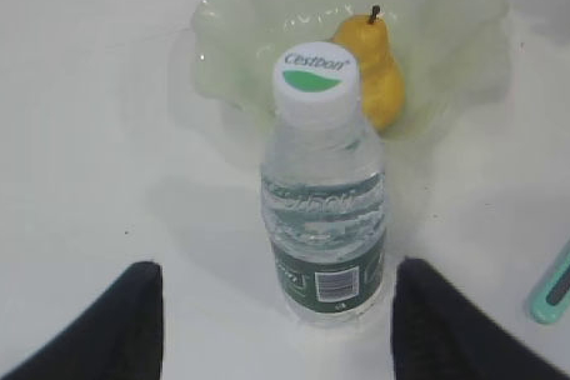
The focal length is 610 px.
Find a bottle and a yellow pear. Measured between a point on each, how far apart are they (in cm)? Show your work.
Bottle: pixel (324, 200), depth ≈ 25.1 cm
Yellow pear: pixel (360, 34), depth ≈ 36.8 cm
Offset in the image plane ≈ 9.4 cm
Depth offset = 36.8 − 25.1 = 11.7 cm
Distance = √(offset in the image plane² + depth offset²) = √(9.4² + 11.7²) = 15.0 cm
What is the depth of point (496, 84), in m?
0.444
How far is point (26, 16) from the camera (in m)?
0.562
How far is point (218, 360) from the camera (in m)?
0.341
